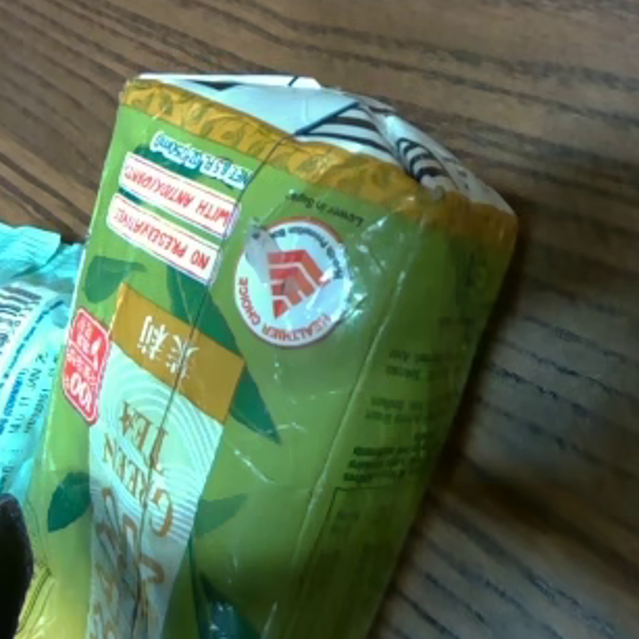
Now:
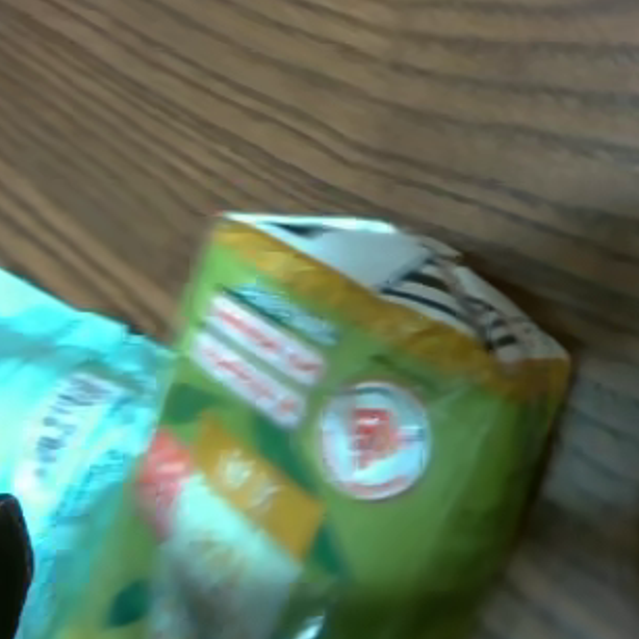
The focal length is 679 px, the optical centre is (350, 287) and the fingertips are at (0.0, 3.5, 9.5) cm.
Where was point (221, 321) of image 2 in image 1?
[132, 182]
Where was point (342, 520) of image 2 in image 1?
[262, 370]
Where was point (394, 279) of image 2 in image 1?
[313, 123]
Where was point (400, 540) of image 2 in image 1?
[325, 383]
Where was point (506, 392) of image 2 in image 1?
[432, 218]
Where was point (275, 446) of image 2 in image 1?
[191, 304]
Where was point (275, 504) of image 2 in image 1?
[193, 365]
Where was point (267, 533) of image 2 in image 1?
[186, 396]
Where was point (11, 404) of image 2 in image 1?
out of view
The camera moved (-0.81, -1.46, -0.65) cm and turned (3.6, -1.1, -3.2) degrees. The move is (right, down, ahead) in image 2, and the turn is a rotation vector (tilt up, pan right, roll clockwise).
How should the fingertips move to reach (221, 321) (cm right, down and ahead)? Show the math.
Match in image 1: (132, 182)
Lens distortion: small
Corrected for the turn = (132, 182) rotated by (-3.6, 1.1, 3.2) degrees = (153, 214)
Disparity in y = 214 - 321 = -107 px
Pixels from centre = 214 - 287 = -73 px
Depth = (focal length · move down - pixels from centre · move ahead) / disparity = (679 · (-1.46) - (-73) · (-0.65)) / (-107) = (-991.34 - 47.45) / (-107) = -1038.79 / (-107) = 9.7 cm
Right of the camera = (x - centre x) · depth / focal length = (221 - 350) · 9.7 / 679 = -1.8 cm
Down from the camera = (y - centre y) · depth / focal length = (321 - 287) · 9.7 / 679 = 0.5 cm
From the fingertips = (right, down, depth) - fingertips = (-1.8, 0.5, 9.7) - (0.0, 3.5, 9.5) = (-1.8, -3.0, 0.2) cm
If I closed now, would that point be between the fingertips? no
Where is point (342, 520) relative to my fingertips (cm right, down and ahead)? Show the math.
Match in image 1: (262, 370)
Lens distortion: small
Corrected for the turn = (262, 370) rotated by (-3.6, 1.1, 3.2) degrees = (269, 409)
Disparity in y = 409 - 520 = -111 px
Pixels from centre = 409 - 287 = 122 px
Depth = (focal length · move down - pixels from centre · move ahead) / disparity = (679 · (-1.46) - 122 · (-0.65)) / (-111) = (-991.34 - (-79.3)) / (-111) = -912.04 / (-111) = 8.2 cm
Right of the camera = (x - centre x) · depth / focal length = (342 - 350) · 8.2 / 679 = -0.1 cm
Down from the camera = (y - centre y) · depth / focal length = (520 - 287) · 8.2 / 679 = 2.8 cm
From the fingertips = (right, down, depth) - fingertips = (-0.1, 2.8, 8.2) - (0.0, 3.5, 9.5) = (-0.1, -0.7, -1.3) cm
If I closed now, would that point be between the fingertips? maybe
